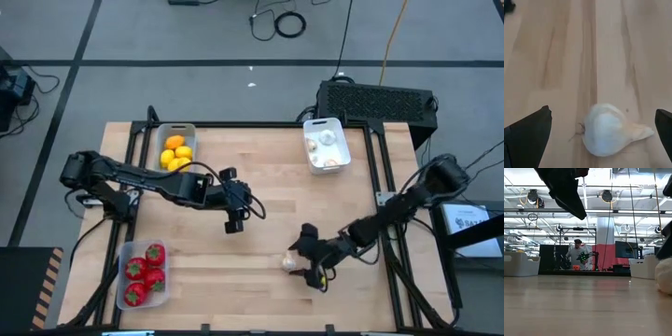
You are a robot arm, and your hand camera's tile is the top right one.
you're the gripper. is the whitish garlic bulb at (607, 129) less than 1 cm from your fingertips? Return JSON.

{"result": false}

